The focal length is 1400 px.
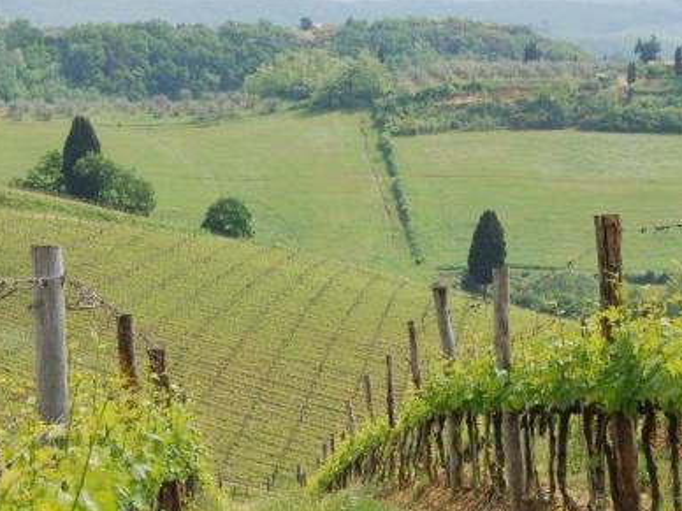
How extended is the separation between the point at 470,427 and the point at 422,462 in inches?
217

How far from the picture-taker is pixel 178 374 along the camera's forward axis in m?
48.7

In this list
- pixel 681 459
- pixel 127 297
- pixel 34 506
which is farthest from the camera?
pixel 127 297

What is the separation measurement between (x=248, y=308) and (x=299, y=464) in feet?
64.2

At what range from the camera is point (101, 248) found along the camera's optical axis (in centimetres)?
6280

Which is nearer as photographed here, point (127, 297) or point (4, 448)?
point (4, 448)

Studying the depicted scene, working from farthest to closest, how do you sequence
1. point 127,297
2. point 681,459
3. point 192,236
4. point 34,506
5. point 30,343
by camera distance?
point 192,236 → point 127,297 → point 30,343 → point 681,459 → point 34,506

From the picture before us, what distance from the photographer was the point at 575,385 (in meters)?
10.4

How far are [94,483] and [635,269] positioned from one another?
69.0 meters

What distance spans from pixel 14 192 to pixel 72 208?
9.65 feet

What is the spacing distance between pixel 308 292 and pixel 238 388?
51.3ft

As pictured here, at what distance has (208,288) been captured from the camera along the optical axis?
198 feet

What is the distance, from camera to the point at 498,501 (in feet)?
45.1

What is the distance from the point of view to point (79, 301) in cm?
814

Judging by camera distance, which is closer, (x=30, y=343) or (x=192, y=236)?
(x=30, y=343)

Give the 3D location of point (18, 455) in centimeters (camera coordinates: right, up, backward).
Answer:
(-124, -77, -545)

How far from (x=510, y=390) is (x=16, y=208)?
57.0 meters

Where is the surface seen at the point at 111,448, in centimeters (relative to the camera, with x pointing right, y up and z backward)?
(-131, -110, -805)

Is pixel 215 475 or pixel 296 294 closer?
pixel 215 475

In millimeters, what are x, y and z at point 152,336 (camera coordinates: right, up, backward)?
(-6886, -2941, -51348)

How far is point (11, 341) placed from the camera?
4717cm

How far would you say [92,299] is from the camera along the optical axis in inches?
337

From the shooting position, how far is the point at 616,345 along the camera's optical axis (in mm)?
9675
